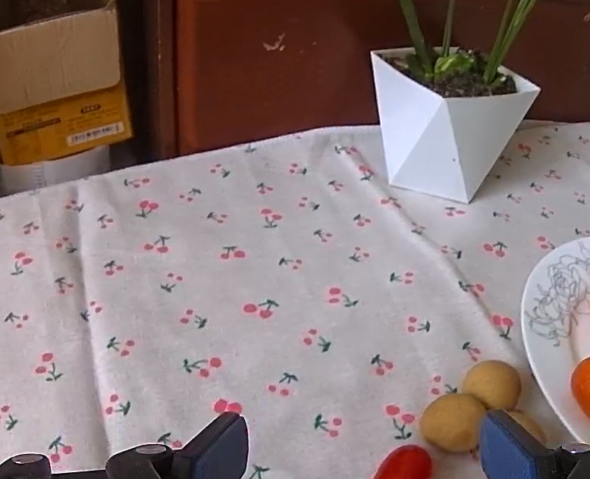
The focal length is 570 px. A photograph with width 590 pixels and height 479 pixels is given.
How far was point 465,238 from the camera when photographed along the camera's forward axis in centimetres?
34.0

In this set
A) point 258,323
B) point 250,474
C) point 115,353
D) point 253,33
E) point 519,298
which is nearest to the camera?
point 250,474

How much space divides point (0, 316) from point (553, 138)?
0.45 m

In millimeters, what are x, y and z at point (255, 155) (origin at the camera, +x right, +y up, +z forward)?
(-28, 59, 394)

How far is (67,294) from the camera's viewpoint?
0.923 ft

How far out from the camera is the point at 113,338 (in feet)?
0.86

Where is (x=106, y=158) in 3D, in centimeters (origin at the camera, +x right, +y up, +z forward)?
(-18.3, 8.0, 52.5)

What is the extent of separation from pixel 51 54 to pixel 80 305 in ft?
0.84

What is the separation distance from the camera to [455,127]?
32.7 cm

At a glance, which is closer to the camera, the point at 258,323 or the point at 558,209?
the point at 258,323

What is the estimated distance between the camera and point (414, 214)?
0.36 meters

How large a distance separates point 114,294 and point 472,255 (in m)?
0.21

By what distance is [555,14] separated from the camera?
0.41 m

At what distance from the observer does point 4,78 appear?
417 mm

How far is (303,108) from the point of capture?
40.0 cm

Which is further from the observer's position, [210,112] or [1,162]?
[1,162]

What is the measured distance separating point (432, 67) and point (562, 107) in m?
0.21
